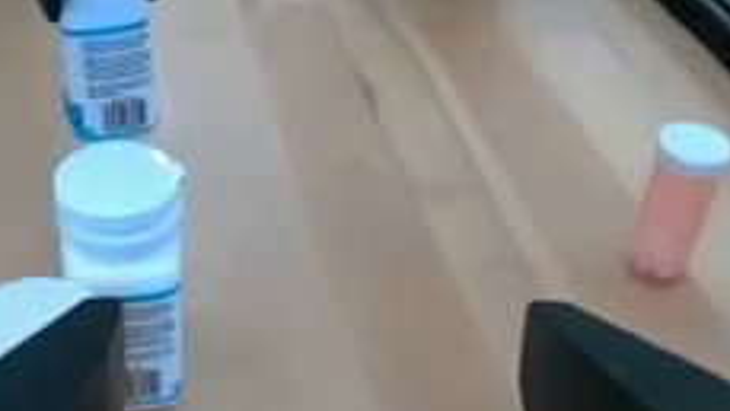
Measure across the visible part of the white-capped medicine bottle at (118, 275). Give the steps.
Real size ≈ 3.6 cm
Edge pixels: (65, 275), (180, 275)
Size in pixels = 180 - 65 = 115 px
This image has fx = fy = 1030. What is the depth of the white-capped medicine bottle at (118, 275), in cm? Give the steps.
Distance = focal length × real size / size in pixels = 1030 × 3.6 / 115 = 32.2 cm
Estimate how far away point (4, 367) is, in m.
0.090
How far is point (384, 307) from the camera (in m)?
0.394
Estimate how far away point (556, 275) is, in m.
0.409
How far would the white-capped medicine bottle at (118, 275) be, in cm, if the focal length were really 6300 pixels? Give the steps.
Distance = focal length × real size / size in pixels = 6300 × 3.6 / 115 = 197.2 cm
